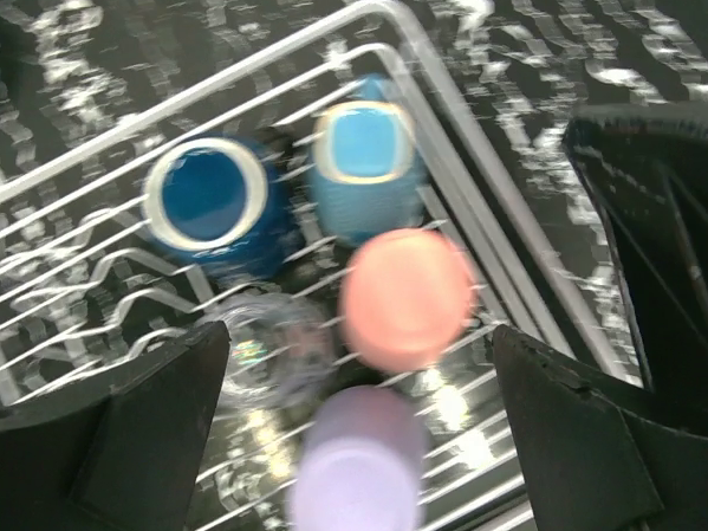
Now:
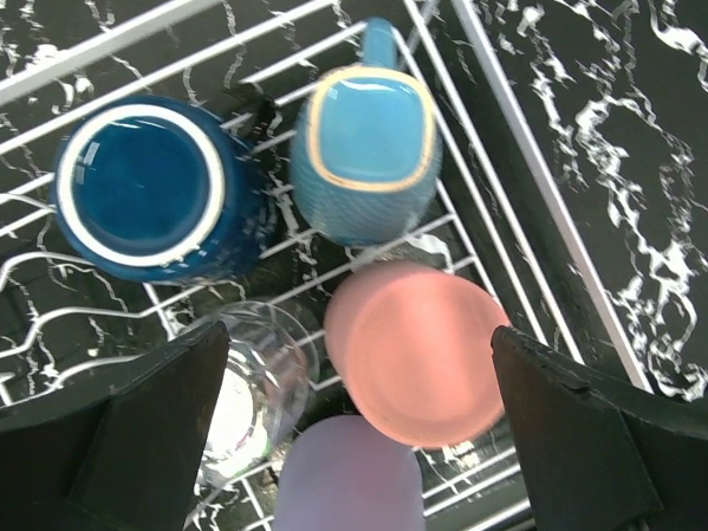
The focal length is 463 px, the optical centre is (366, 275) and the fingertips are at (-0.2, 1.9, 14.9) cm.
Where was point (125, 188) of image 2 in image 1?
[194, 197]
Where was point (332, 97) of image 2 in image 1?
[340, 121]
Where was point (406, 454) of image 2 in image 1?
[412, 416]
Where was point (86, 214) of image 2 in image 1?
[166, 213]
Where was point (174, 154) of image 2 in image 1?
[228, 173]
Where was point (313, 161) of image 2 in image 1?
[328, 165]
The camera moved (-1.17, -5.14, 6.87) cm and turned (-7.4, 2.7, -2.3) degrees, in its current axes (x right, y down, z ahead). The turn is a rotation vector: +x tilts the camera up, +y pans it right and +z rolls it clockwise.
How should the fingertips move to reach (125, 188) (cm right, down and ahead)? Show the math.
Same point in image 1: (194, 197)
Lens distortion: small
With the camera's turn undone = (194, 197) rotated by (7.4, -2.7, 2.3) degrees = (167, 124)
Parallax in y = 124 − 188 = -64 px
Pixels from centre = 124 − 275 = -151 px
Depth = (focal length × move down − pixels from centre × move ahead) ÷ parallax = (463 × (-5.14) − (-151) × 6.87) ÷ (-64) = (-2379.82 − (-1037.37)) ÷ (-64) = -1342.45 ÷ (-64) = 21.0 cm
Right of the camera = (x − centre x) × depth ÷ focal length = (125 − 366) × 21.0 ÷ 463 = -10.9 cm
Down from the camera = (y − centre y) × depth ÷ focal length = (188 − 275) × 21.0 ÷ 463 = -3.9 cm
From the fingertips = (right, down, depth) − fingertips = (-10.9, -3.9, 21.0) − (-0.2, 1.9, 14.9) = (-10.7, -5.8, 6.1) cm
Between the fingers? no
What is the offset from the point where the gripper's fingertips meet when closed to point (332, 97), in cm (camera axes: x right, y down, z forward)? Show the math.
Same point in image 1: (340, 121)
Lens distortion: small
With the camera's turn undone = (340, 121) rotated by (7.4, -2.7, 2.3) degrees = (324, 49)
Parallax in y = 49 − 97 = -48 px
Pixels from centre = 49 − 275 = -226 px
Depth = (focal length × move down − pixels from centre × move ahead) ÷ parallax = (463 × (-5.14) − (-226) × 6.87) ÷ (-48) = (-2379.82 − (-1552.62)) ÷ (-48) = -827.2 ÷ (-48) = 17.2 cm
Right of the camera = (x − centre x) × depth ÷ focal length = (332 − 366) × 17.2 ÷ 463 = -1.3 cm
Down from the camera = (y − centre y) × depth ÷ focal length = (97 − 275) × 17.2 ÷ 463 = -6.6 cm
From the fingertips = (right, down, depth) − fingertips = (-1.3, -6.6, 17.2) − (-0.2, 1.9, 14.9) = (-1.1, -8.5, 2.3) cm
Between the fingers? no
